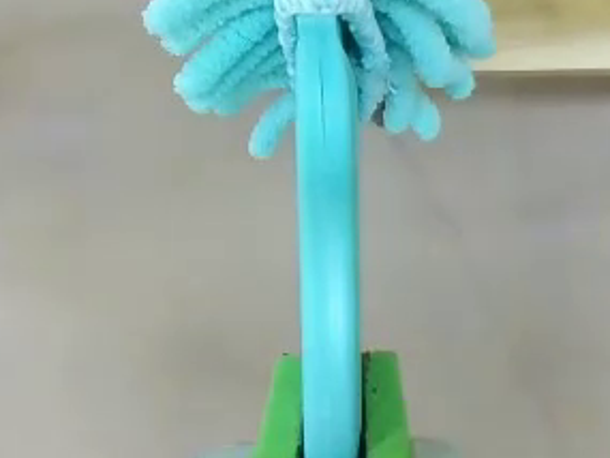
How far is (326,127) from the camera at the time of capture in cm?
11.5

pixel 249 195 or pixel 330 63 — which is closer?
pixel 330 63

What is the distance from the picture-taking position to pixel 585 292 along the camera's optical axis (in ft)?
1.650

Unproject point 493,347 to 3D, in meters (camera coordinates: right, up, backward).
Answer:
(0.130, -0.083, -0.520)

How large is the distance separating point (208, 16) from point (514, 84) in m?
0.428

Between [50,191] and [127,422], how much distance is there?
0.646 feet

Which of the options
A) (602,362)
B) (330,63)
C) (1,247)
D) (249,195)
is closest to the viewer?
(330,63)

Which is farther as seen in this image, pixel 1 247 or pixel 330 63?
pixel 1 247

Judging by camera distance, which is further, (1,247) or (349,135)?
(1,247)

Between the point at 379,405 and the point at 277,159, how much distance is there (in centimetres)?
44.3

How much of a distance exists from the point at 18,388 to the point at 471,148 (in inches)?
16.44

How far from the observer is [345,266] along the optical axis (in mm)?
117

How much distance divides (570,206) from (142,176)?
31.8 cm

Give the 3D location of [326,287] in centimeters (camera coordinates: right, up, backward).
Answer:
(0.3, -0.9, -11.6)

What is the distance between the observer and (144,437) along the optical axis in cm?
58.8

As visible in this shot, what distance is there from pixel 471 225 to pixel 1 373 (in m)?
0.408

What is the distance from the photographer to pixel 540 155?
51.0 cm

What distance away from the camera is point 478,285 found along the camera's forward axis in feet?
1.711

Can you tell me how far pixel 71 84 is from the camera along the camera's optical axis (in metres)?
0.602

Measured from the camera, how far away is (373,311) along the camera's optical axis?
0.540 metres

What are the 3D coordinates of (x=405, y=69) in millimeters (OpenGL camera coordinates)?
(18, 28, -134)

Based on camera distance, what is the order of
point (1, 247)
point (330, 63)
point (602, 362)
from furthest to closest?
point (1, 247) → point (602, 362) → point (330, 63)

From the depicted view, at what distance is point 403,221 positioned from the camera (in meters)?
0.535
